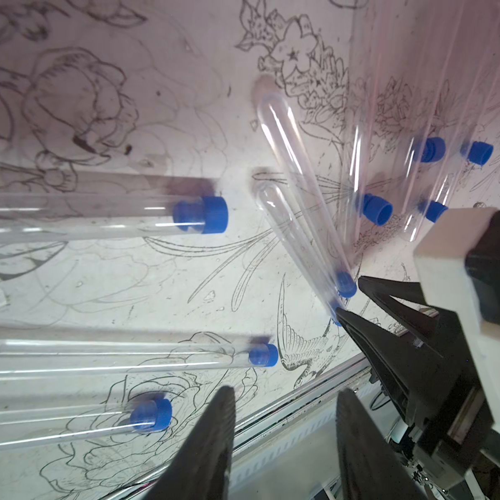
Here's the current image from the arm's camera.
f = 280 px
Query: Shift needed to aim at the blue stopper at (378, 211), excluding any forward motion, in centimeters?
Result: 5.7 cm to the right / 2.6 cm up
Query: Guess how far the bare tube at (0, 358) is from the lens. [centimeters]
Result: 11.1 cm
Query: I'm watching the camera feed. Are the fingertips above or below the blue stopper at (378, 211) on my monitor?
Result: below
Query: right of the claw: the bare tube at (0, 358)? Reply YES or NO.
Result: NO
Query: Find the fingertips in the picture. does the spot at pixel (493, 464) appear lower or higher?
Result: lower
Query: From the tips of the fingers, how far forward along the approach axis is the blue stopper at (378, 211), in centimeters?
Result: 10.5 cm
